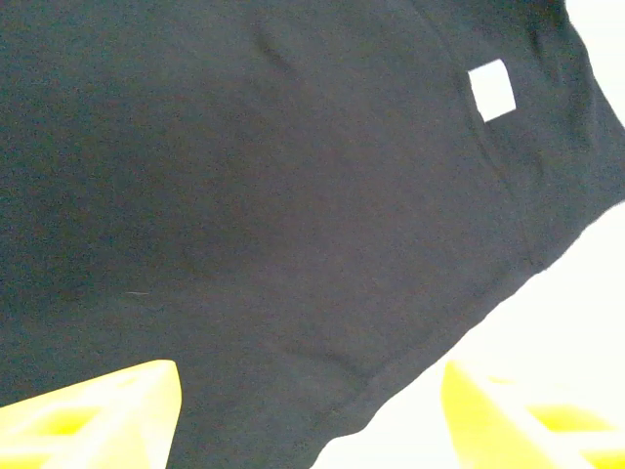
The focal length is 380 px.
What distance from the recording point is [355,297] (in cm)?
21.2

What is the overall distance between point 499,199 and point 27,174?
266mm

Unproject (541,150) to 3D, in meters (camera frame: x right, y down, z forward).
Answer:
(0.169, -0.061, 0.274)

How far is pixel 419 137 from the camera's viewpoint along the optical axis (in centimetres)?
23.7

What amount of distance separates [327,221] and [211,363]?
0.093 metres

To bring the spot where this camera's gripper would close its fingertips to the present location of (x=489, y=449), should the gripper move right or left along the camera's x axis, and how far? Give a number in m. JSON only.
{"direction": "right", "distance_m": 0.033}

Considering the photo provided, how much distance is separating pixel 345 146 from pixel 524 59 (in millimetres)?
153

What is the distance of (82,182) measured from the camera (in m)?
0.171

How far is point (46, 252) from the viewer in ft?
0.534

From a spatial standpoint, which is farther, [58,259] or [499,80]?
[499,80]

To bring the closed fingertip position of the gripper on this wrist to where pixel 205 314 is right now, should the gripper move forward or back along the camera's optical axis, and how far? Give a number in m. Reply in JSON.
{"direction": "forward", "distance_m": 0.090}

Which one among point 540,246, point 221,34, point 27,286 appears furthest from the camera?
point 540,246

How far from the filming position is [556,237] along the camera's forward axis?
0.271 m

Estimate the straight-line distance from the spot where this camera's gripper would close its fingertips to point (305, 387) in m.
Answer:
0.113

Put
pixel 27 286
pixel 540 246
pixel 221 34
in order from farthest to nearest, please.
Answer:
pixel 540 246 → pixel 221 34 → pixel 27 286

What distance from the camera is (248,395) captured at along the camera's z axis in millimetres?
187

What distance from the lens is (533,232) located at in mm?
264

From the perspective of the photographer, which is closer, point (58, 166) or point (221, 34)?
point (58, 166)

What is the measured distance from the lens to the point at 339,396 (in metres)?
0.203

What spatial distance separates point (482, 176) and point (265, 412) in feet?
0.647

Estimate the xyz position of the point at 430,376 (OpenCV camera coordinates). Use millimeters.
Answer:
(72, 83, 224)

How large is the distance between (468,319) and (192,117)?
0.198 meters

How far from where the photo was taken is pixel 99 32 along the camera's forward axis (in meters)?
0.179

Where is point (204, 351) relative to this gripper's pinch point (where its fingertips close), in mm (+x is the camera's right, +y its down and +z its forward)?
(-49, 20, 89)

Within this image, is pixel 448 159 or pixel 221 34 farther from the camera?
pixel 448 159

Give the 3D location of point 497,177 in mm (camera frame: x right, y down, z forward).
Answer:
(128, -39, 257)
